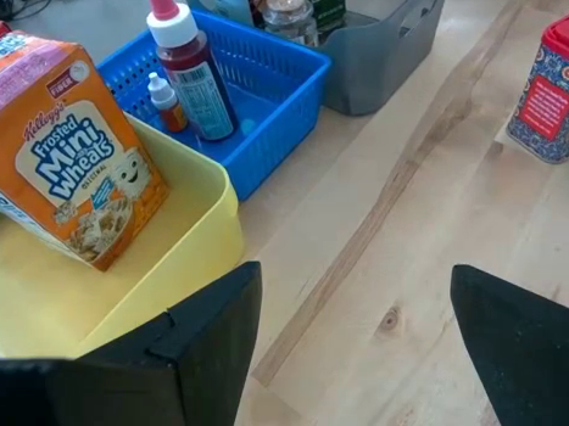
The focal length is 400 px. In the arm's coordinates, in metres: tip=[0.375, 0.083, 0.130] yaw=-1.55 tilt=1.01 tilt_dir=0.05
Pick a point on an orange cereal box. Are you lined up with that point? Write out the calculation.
Orange cereal box: pixel (34, 144)
Spot straight below the gripper: (353, 388)
Error right in the image ≈ -0.146 m
Error up in the image ≈ 0.086 m
Image right, in the arm's axes = (cos(yaw), sin(yaw)) = (cos(-1.55), sin(-1.55)) = (0.021, -1.000)
Image up, in the arm's axes = (-sin(yaw), cos(yaw)) = (1.000, 0.021)
Move = error right · image right + error up · image up = -0.146 · (0.021, -1.000) + 0.086 · (1.000, 0.021) = (0.083, 0.148) m
Target = tip + move = (0.375, 0.083) + (0.083, 0.148) = (0.458, 0.231) m
Length of the move = √(0.083² + 0.148²) = 0.170 m
Lined up (within 0.02 m)? 0.170 ≥ 0.02, so no
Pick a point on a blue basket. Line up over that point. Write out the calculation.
Blue basket: pixel (273, 71)
Spot straight below the gripper: (353, 388)
Error right in the image ≈ -0.050 m
Error up in the image ≈ 0.214 m
Image right, in the arm's axes = (cos(yaw), sin(yaw)) = (cos(-1.55), sin(-1.55)) = (0.021, -1.000)
Image up, in the arm's axes = (-sin(yaw), cos(yaw)) = (1.000, 0.021)
Move = error right · image right + error up · image up = -0.050 · (0.021, -1.000) + 0.214 · (1.000, 0.021) = (0.213, 0.054) m
Target = tip + move = (0.375, 0.083) + (0.213, 0.054) = (0.588, 0.137) m
Length of the move = √(0.213² + 0.054²) = 0.220 m
Lined up already (within 0.02 m)? 0.220 ≥ 0.02, so no
